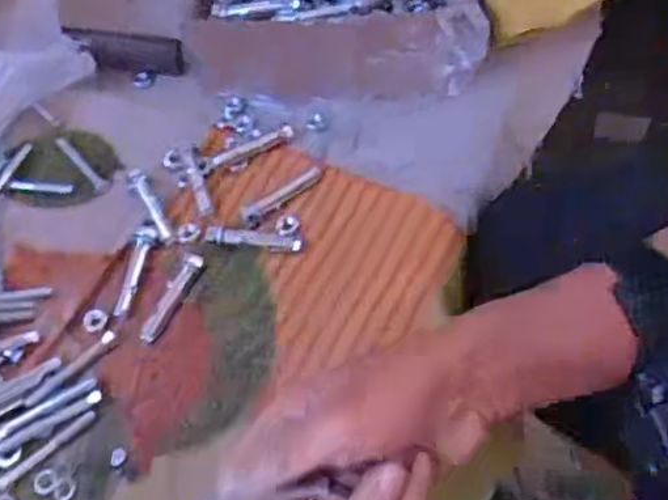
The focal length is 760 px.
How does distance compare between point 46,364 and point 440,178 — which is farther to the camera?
point 440,178

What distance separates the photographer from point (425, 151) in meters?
0.50

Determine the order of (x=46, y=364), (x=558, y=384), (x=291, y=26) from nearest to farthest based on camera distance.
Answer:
1. (x=558, y=384)
2. (x=46, y=364)
3. (x=291, y=26)

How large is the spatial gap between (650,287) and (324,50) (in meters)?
0.24

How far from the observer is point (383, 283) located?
1.432ft

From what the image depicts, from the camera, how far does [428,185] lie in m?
0.50

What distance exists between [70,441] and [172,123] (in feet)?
0.72

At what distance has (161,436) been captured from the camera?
0.40 metres

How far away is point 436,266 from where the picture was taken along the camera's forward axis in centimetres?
43.7

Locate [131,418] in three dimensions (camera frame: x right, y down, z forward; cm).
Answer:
(-10.7, 8.8, 40.0)

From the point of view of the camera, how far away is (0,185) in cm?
47.6

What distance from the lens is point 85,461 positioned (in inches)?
15.37

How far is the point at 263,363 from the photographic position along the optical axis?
0.42 m

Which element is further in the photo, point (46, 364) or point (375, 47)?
point (375, 47)

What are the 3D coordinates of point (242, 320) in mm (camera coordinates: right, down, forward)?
(-52, 39, 429)

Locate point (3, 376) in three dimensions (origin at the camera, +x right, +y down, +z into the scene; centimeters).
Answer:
(-18.2, 6.9, 41.0)

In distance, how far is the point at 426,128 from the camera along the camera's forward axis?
49.5 centimetres

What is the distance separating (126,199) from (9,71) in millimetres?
111

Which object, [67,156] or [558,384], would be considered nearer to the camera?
[558,384]

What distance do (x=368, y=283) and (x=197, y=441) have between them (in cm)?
12.8

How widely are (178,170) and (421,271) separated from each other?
0.545 ft

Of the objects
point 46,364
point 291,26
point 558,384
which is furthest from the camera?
point 291,26
